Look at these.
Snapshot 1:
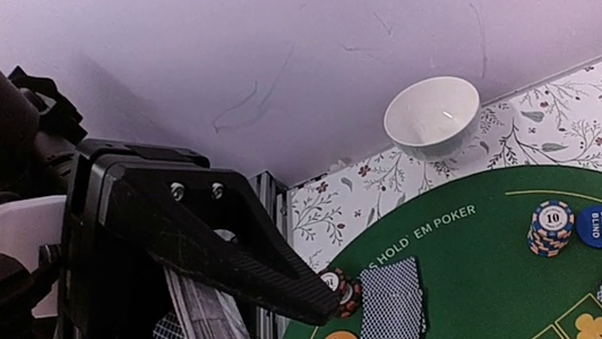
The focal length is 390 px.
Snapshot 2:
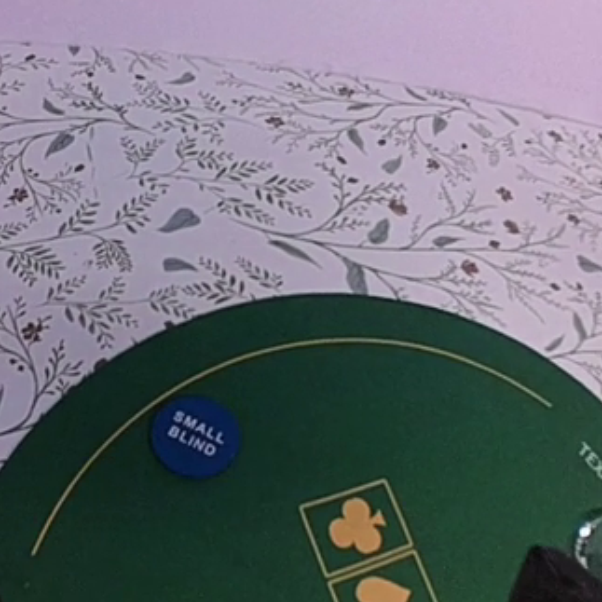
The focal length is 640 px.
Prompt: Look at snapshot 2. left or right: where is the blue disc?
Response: left

